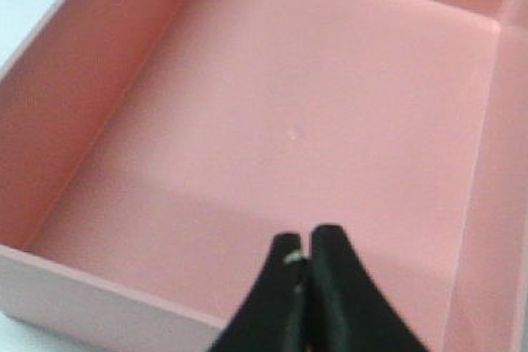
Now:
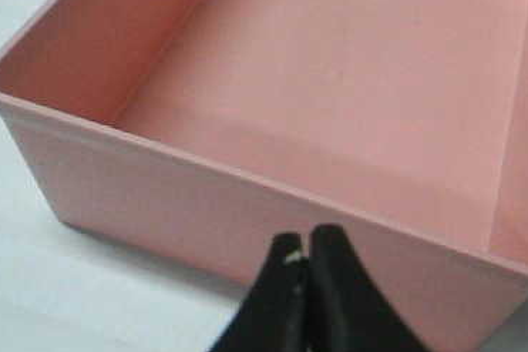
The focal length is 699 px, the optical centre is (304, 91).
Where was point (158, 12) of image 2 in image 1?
[107, 73]
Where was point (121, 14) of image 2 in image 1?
[64, 90]
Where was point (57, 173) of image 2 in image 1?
out of view
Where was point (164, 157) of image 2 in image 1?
[98, 290]
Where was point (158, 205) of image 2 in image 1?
[99, 320]
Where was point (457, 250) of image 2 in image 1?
out of view
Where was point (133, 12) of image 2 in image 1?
[77, 83]
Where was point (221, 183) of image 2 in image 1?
[159, 315]
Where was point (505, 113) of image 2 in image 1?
[469, 170]
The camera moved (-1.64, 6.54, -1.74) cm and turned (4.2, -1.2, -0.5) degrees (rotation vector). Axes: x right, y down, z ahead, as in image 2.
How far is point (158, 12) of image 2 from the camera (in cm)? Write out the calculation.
In image 1: (107, 73)
Lens distortion: small
Without the rotation = (107, 73) rotated by (-4.2, 1.2, 0.5) degrees = (123, 123)
Shift in y = 123 − 12 = 111 px
Pixels from centre = 123 − 91 = 32 px
Depth = (focal length × move down − pixels from centre × move ahead) ÷ shift = (699 × 6.54 − 32 × (-1.74)) ÷ 111 = (4571.46 − (-55.68)) ÷ 111 = 4627.14 ÷ 111 = 41.7 cm
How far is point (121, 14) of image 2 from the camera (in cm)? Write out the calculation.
In image 1: (64, 90)
Lens distortion: small
Without the rotation = (64, 90) rotated by (-4.2, 1.2, 0.5) degrees = (79, 139)
Shift in y = 139 − 14 = 125 px
Pixels from centre = 139 − 91 = 48 px
Depth = (focal length × move down − pixels from centre × move ahead) ÷ shift = (699 × 6.54 − 48 × (-1.74)) ÷ 125 = (4571.46 − (-83.52)) ÷ 125 = 4654.98 ÷ 125 = 37.2 cm
